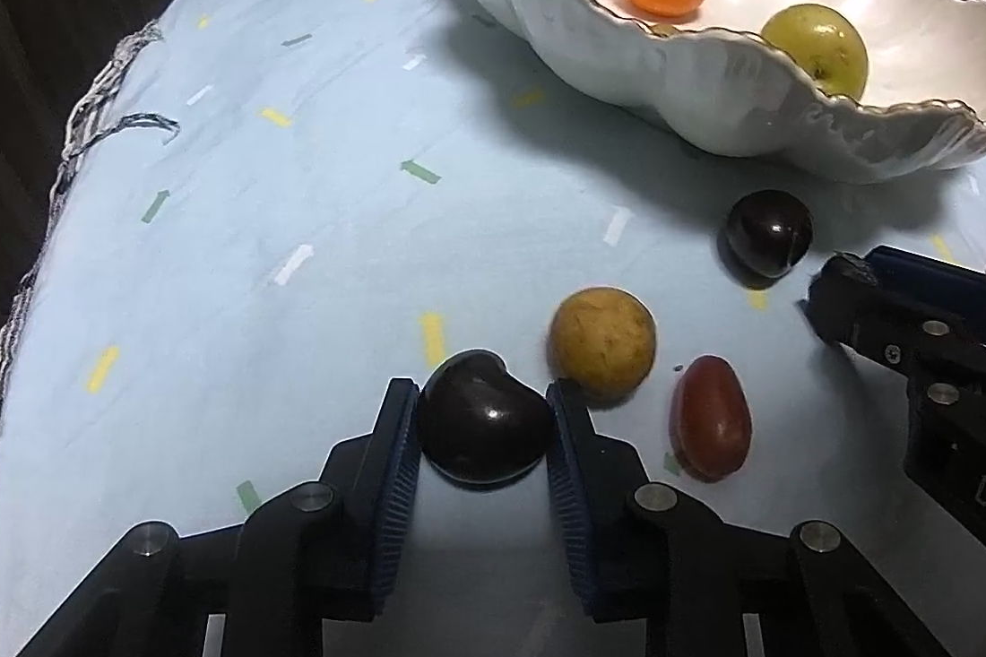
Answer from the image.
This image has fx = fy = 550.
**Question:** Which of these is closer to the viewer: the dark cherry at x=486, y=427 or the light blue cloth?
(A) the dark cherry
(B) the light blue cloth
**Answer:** (A)

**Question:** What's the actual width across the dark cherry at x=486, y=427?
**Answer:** 3 centimetres

